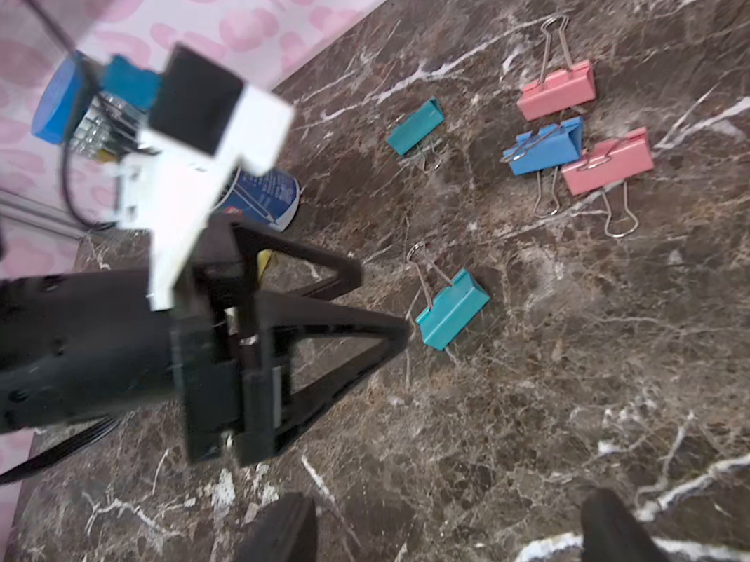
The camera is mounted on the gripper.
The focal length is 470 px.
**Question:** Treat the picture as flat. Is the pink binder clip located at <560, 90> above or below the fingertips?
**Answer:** above

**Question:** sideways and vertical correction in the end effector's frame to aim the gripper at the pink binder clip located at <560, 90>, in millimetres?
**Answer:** 80 mm to the right and 35 mm up

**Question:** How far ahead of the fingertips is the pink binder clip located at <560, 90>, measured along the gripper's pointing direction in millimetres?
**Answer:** 277 mm

